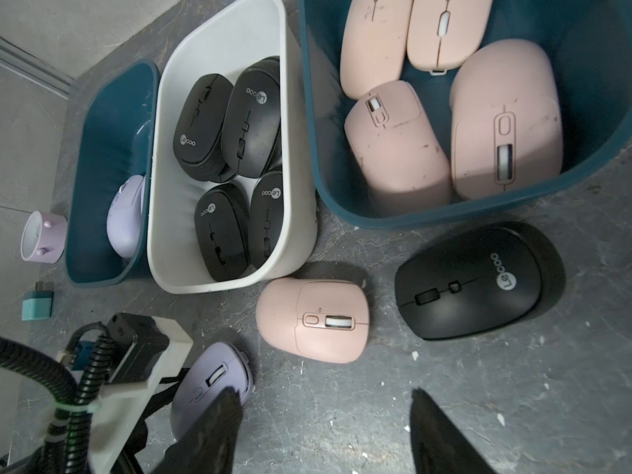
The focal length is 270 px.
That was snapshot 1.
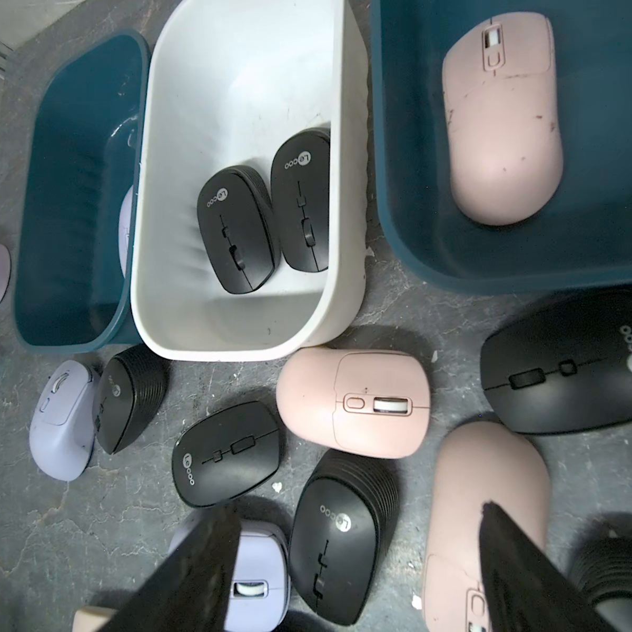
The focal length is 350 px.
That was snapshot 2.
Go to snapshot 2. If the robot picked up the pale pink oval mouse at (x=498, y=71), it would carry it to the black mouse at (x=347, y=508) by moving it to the left in the frame.
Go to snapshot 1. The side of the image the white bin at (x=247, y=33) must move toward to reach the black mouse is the right.
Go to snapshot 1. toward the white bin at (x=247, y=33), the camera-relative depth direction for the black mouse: farther
